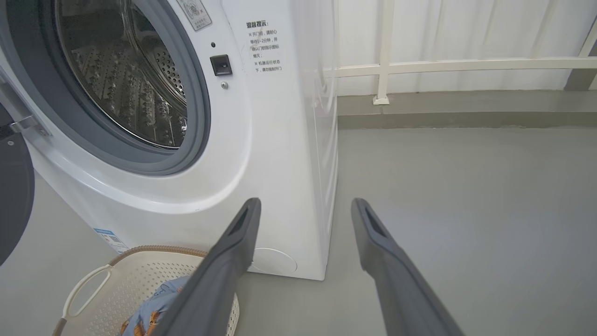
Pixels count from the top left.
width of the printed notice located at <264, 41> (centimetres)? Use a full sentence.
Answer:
The printed notice located at <264, 41> has a width of 3.2cm.
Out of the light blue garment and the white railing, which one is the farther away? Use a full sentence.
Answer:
Seen from the camera, of the light blue garment and the white railing the further one is the white railing.
